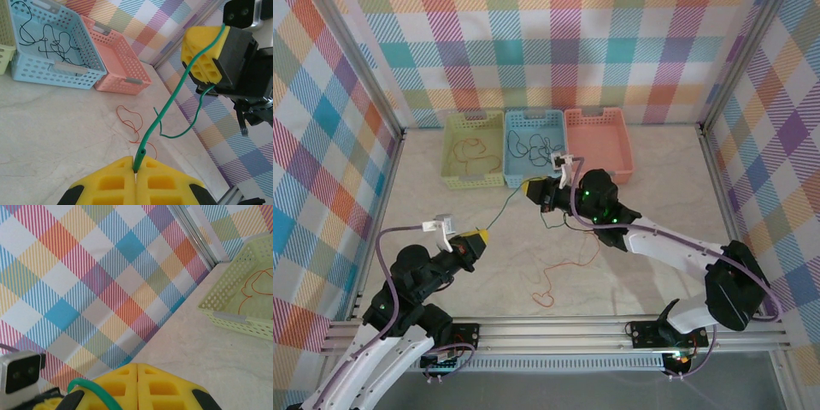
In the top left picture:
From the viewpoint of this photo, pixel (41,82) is 38.8 centimeters away.
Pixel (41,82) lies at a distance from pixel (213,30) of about 37.2 centimeters.
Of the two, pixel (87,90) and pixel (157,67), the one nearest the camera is pixel (87,90).
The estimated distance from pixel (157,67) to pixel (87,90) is 63.7 centimeters.
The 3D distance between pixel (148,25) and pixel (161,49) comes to 20.9 centimeters.
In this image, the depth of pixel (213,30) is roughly 16.0 centimeters.
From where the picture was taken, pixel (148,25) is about 78.2 centimeters away.
